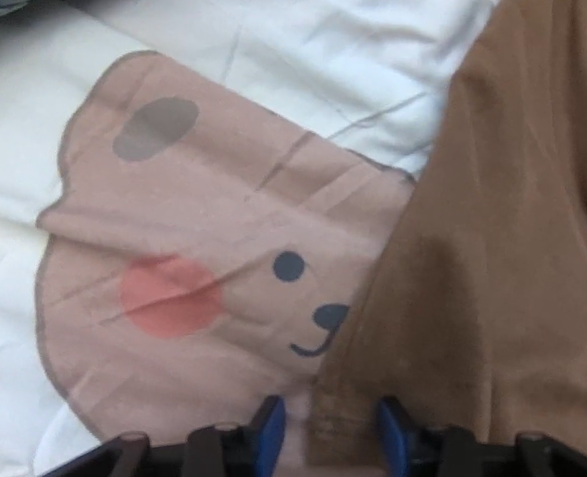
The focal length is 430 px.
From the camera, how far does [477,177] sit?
15.9 cm

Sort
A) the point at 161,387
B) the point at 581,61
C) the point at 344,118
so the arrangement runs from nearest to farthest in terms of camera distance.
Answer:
the point at 161,387, the point at 344,118, the point at 581,61

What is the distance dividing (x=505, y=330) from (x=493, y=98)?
0.102 m

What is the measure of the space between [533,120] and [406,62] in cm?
6.5

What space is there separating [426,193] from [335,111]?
47mm

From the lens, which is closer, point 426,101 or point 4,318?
point 4,318

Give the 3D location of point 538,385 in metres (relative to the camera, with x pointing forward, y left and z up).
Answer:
(0.146, -0.101, -0.058)

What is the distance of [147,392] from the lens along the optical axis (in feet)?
0.422

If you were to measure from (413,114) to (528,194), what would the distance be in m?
0.060

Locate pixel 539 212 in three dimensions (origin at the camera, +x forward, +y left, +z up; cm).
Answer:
(16.2, -10.6, 1.5)

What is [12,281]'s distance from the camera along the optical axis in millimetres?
124

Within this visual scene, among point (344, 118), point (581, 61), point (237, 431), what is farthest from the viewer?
point (581, 61)

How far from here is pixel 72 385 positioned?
0.123 meters

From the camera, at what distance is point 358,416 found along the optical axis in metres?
0.140

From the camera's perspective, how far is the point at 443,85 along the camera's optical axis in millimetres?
174

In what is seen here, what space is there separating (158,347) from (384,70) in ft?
0.460

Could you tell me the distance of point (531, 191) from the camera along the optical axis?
0.163 m

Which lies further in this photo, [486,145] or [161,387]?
[486,145]

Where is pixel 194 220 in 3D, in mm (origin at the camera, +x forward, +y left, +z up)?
(141, 33, 7)

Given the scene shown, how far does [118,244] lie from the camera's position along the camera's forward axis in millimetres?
133

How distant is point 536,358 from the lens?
147 mm

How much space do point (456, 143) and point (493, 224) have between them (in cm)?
3.6

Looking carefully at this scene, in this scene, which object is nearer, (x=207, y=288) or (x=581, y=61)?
(x=207, y=288)
